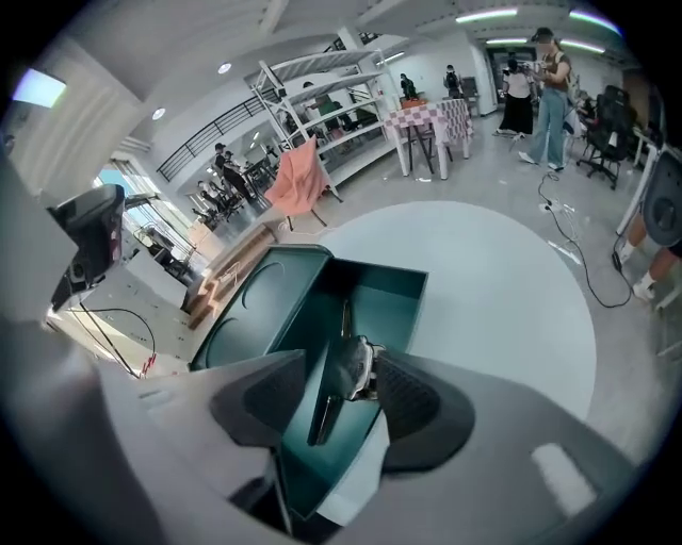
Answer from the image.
the point at [307, 343] / the point at [324, 201] distance (feet) = 8
the point at [445, 169] depth (from camera) (feet) = 4
nearer to lens (the point at [324, 201] / the lid located at [248, 310]) = lid located at [248, 310]
the point at [380, 163] depth from viewpoint (feet) = 8
additional distance the point at [200, 302] beyond the point at [321, 301] (feet) = 6
depth of the point at [254, 234] (feet) = 7
